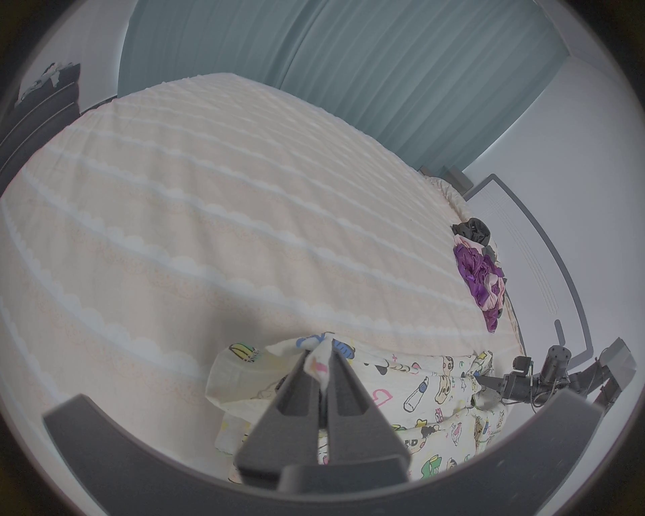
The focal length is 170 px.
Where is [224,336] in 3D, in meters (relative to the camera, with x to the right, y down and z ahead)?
(-0.077, 0.062, 0.120)

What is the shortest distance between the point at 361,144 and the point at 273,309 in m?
0.781

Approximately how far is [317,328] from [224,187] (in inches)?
7.88

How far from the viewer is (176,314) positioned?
108 mm

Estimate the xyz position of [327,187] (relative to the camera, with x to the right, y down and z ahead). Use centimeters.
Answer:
(1.1, -13.3, 31.2)

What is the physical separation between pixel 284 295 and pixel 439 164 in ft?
6.312

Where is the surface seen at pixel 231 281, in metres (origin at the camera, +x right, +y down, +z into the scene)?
(-0.081, 0.020, 0.146)

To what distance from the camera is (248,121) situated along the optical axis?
33.0 centimetres

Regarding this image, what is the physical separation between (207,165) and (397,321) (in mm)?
344

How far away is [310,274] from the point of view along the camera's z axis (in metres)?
0.192

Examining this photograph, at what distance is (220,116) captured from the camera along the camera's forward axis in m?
0.292

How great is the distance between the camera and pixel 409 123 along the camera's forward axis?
1.023 m

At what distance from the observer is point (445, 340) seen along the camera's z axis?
0.250 metres

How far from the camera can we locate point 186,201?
0.160 meters

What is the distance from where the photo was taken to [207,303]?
12.6cm

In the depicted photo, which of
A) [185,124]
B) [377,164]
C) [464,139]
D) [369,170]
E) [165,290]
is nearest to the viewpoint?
[165,290]

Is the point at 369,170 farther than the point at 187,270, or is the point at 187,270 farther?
the point at 369,170

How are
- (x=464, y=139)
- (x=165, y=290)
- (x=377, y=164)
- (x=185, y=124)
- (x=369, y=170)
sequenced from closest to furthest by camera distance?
(x=165, y=290) → (x=185, y=124) → (x=369, y=170) → (x=377, y=164) → (x=464, y=139)

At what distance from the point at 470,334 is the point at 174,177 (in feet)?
2.018

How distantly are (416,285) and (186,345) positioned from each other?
32.7 cm

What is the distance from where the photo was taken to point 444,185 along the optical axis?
105.2 centimetres

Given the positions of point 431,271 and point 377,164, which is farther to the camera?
point 377,164

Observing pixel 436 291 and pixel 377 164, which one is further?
pixel 377 164
